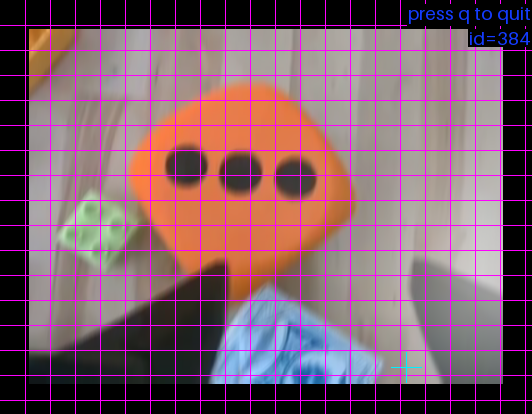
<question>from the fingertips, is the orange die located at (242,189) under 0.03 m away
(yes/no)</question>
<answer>No</answer>
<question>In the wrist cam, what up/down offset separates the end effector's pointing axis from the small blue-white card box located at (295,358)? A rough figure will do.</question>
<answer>0.10 m down</answer>
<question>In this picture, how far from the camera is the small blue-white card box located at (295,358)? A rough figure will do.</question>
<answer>0.22 m</answer>
